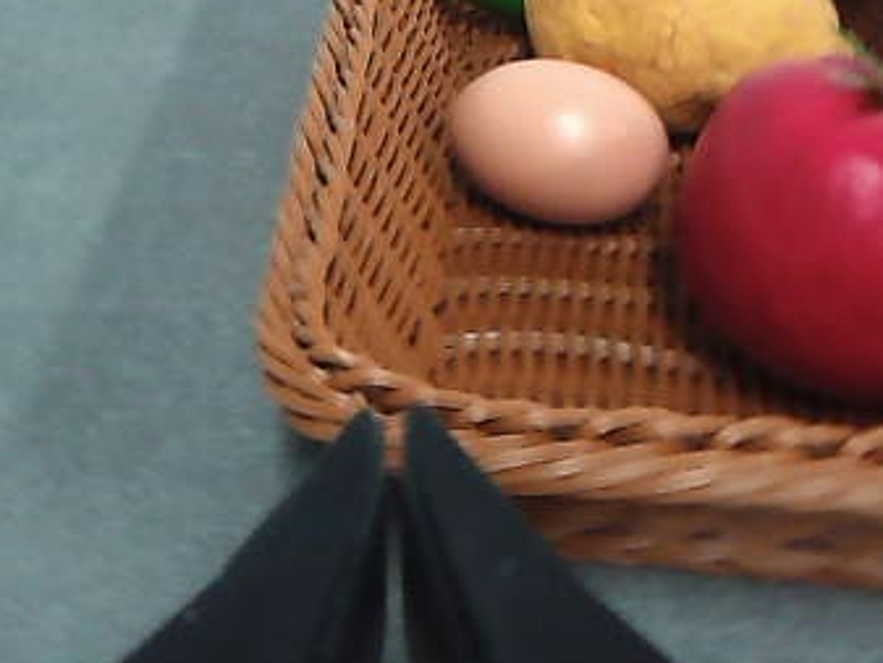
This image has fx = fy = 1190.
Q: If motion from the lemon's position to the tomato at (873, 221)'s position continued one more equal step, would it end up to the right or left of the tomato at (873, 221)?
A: right
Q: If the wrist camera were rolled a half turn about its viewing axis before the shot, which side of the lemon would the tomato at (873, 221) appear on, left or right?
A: left
